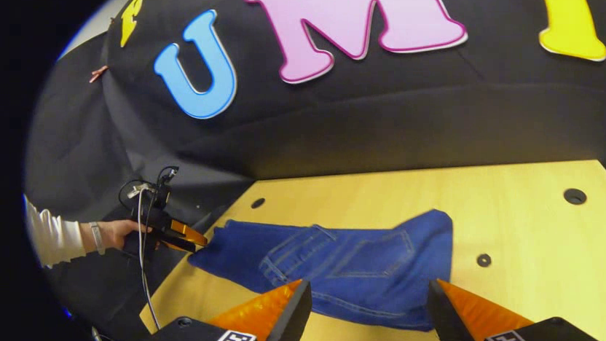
Q: For this image, is point (417, 98) less than 70 centimeters away from the camera?
(A) No
(B) Yes
A: B
Q: Determine the distance from point (433, 178) to point (546, 250).
(A) 14.6 centimeters
(B) 31.3 centimeters
A: B
Q: point (433, 178) or point (546, 250) nearer to camera
(A) point (433, 178)
(B) point (546, 250)
A: B
Q: For this image, determine the depth of point (412, 174).
(A) 27.7 centimeters
(B) 94.8 centimeters
(C) 175.2 centimeters
(D) 51.3 centimeters
A: D
Q: Point (288, 258) vs point (211, 148): is the first one nearer the camera?
(A) Yes
(B) No
A: A
Q: distance camera point (484, 160)
(A) 61.2 centimeters
(B) 38.8 centimeters
(C) 15.6 centimeters
(D) 24.6 centimeters
A: B
